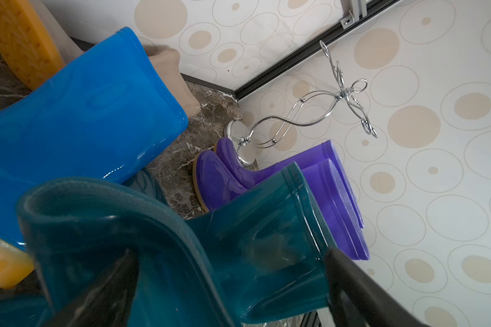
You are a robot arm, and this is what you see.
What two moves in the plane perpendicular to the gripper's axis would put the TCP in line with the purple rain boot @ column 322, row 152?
Right by 0.183 m, down by 0.108 m
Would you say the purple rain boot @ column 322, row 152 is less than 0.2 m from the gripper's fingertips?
No
